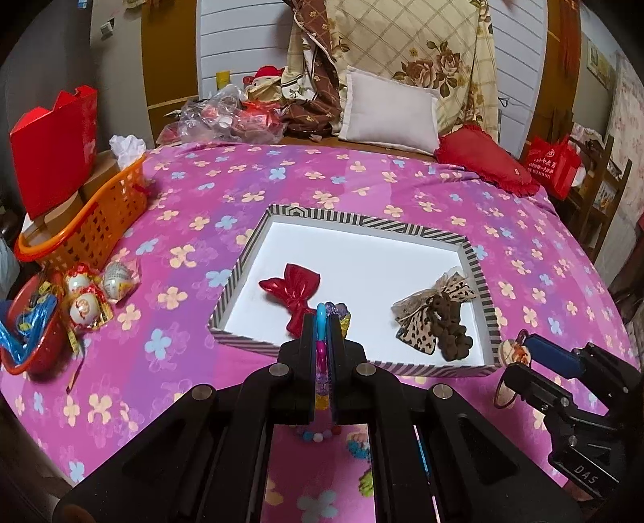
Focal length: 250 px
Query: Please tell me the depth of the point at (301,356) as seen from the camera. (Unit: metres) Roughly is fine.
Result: approx. 0.09 metres
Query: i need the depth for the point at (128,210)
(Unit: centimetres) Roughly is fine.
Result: approx. 37 centimetres
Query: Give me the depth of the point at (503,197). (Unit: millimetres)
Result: approx. 585 millimetres
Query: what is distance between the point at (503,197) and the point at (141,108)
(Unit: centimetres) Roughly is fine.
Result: approx. 169 centimetres
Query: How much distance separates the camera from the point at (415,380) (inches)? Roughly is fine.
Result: approx. 9 inches
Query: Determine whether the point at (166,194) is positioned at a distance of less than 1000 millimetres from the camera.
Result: yes
